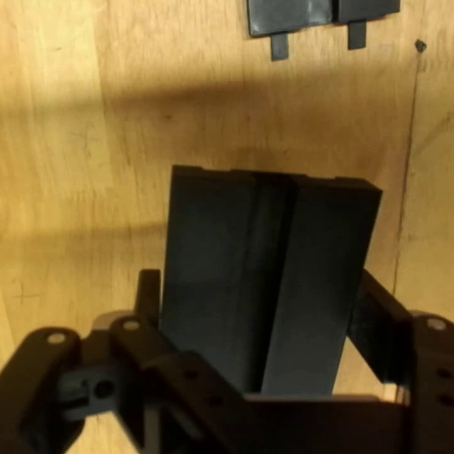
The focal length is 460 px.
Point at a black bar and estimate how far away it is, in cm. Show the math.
Position in the image: (335, 210)
Edge pixels: (281, 282), (355, 293)
Apparent span = sqrt((355 - 281)**2 + (293 - 282)**2) = 75 px
Physical span ~ 2.4 cm
Depth = focal length * physical span / apparent span = 460 * 2.4 / 75 = 14.7 cm
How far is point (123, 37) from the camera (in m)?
0.228
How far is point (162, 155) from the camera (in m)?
0.247
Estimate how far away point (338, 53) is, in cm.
22.2
